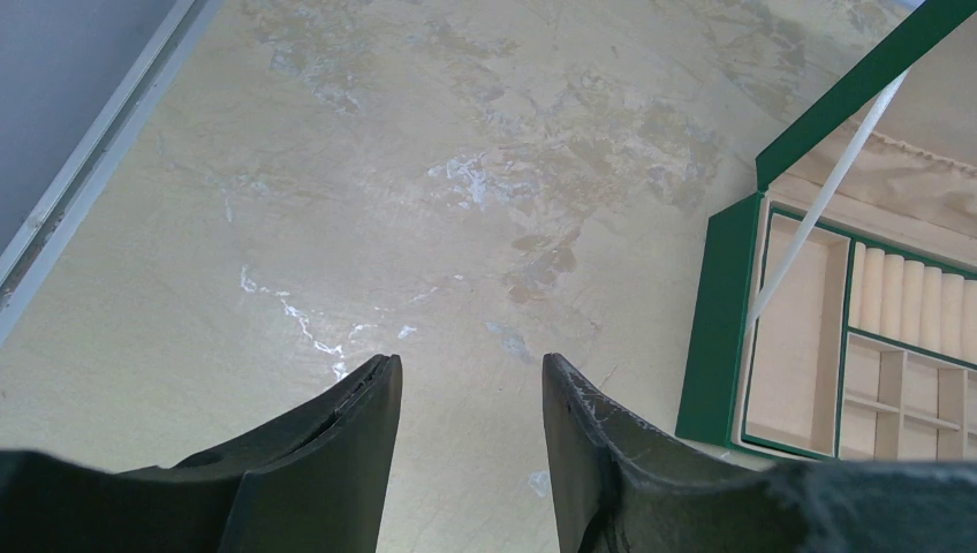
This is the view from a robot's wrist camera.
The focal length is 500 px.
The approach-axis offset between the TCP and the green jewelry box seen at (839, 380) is 0.084m.
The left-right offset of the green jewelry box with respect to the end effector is 0.228m to the right.
